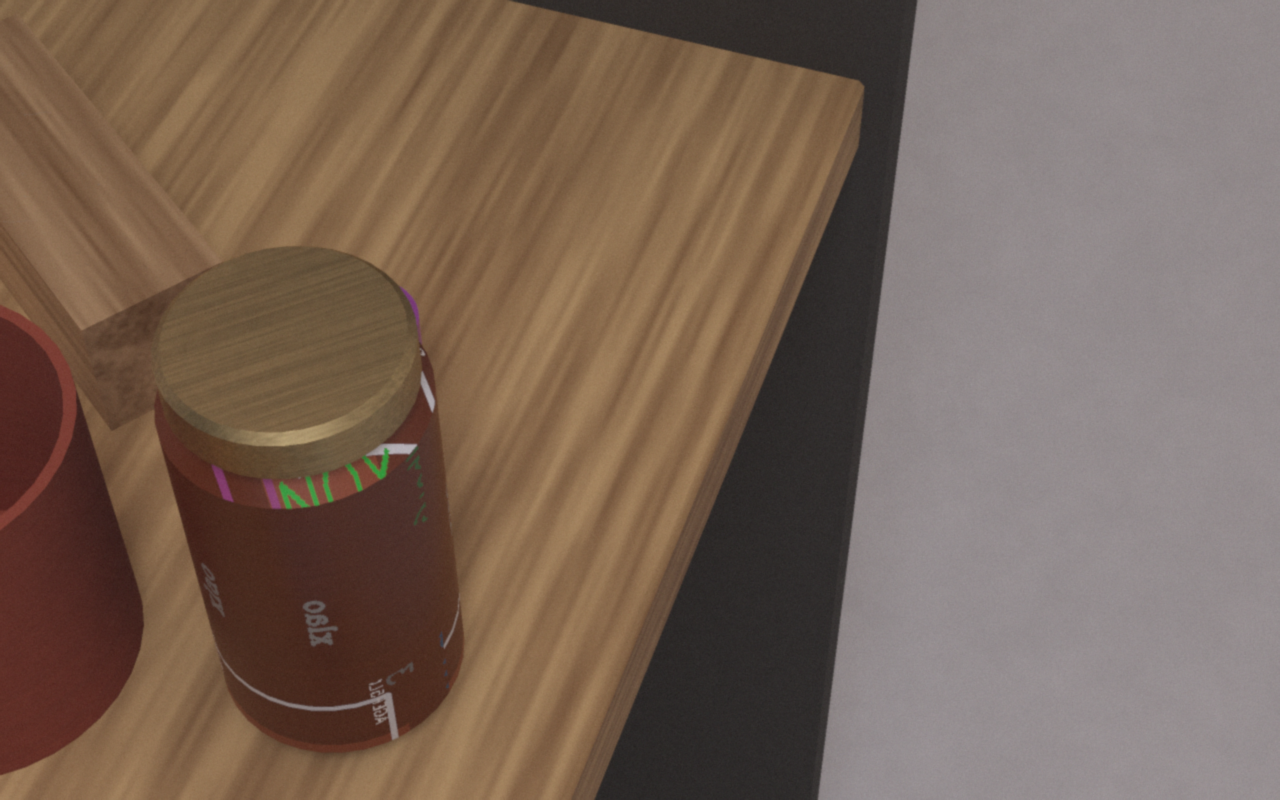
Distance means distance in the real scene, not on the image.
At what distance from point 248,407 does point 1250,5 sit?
145.4cm

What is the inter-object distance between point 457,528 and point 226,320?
0.137 meters

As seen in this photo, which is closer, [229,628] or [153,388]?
[229,628]

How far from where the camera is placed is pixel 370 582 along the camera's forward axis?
0.485 m

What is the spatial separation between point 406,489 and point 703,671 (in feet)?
1.757

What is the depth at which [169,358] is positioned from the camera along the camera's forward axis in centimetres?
45.7

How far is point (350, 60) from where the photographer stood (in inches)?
27.68

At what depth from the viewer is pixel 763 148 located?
677 millimetres

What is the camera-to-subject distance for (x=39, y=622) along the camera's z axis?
1.660 feet

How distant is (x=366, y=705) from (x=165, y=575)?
0.279 ft

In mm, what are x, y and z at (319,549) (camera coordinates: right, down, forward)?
(-69, 32, 470)

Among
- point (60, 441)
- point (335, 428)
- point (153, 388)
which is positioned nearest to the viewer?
point (335, 428)

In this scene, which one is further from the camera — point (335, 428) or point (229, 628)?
point (229, 628)

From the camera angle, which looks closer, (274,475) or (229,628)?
(274,475)

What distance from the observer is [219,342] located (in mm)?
460

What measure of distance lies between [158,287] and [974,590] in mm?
888

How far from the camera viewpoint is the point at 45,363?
0.516 metres

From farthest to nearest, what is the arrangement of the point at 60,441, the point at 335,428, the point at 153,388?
1. the point at 153,388
2. the point at 60,441
3. the point at 335,428

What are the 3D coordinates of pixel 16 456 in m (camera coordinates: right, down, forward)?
(-0.161, 0.015, 0.564)

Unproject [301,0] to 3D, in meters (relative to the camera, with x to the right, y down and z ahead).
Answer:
(-0.112, -0.132, 0.722)

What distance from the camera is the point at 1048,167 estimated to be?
5.354 feet

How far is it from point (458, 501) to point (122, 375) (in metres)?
0.098

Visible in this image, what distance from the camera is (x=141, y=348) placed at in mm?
592
